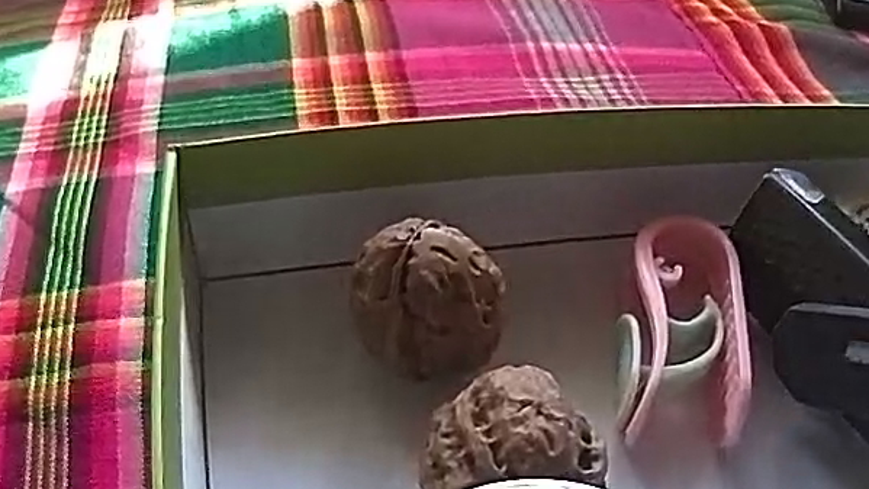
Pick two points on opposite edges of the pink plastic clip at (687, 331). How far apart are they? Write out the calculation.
Real size ≈ 2.3 cm
Endpoints: (621, 330), (746, 333)
Size in pixels = sqrt((746 - 621)^2 + (333 - 330)^2) = 125 px
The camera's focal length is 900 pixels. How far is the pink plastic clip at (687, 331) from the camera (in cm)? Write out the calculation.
Distance = focal length * real size / size in pixels = 900 * 2.3 / 125 = 16.6 cm
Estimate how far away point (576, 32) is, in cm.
26.0
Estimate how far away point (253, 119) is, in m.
0.214
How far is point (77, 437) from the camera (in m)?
0.150
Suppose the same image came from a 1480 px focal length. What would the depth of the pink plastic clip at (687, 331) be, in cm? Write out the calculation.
Distance = focal length * real size / size in pixels = 1480 * 2.3 / 125 = 27.2 cm
